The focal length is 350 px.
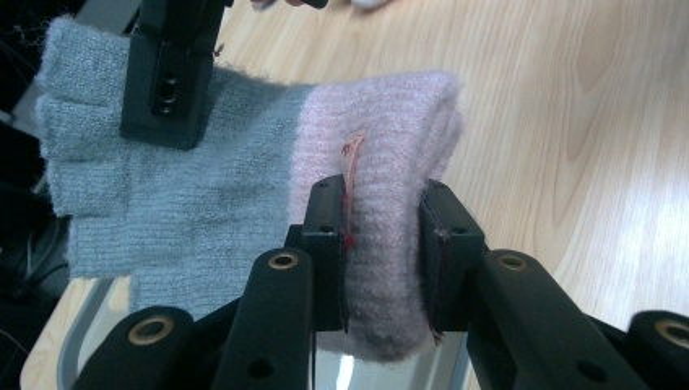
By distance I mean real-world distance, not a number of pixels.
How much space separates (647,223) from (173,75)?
268 millimetres

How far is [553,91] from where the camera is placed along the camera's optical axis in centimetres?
27.0

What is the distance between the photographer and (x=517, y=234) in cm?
24.4

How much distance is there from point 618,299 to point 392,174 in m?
0.202

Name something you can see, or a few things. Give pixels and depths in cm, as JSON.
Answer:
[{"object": "knitted grey-and-pink glove", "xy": [244, 195], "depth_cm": 13.3}]

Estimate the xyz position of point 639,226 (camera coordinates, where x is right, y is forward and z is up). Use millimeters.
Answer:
(183, 218, -19)

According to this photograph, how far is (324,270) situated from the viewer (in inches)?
2.97

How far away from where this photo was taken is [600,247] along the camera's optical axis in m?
0.222

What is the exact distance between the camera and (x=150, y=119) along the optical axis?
0.107 metres

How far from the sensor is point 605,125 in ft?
0.808

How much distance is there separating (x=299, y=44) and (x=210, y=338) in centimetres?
40.7

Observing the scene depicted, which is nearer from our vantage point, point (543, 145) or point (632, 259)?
point (632, 259)

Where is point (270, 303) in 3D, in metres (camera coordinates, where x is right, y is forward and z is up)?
(-0.012, 0.059, -0.018)

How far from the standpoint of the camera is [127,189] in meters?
0.133

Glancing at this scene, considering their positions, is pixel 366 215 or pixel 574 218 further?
pixel 574 218

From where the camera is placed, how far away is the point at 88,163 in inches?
5.45

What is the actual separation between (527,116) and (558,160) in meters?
0.043

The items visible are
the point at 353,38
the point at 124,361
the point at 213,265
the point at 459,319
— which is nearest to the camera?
the point at 124,361
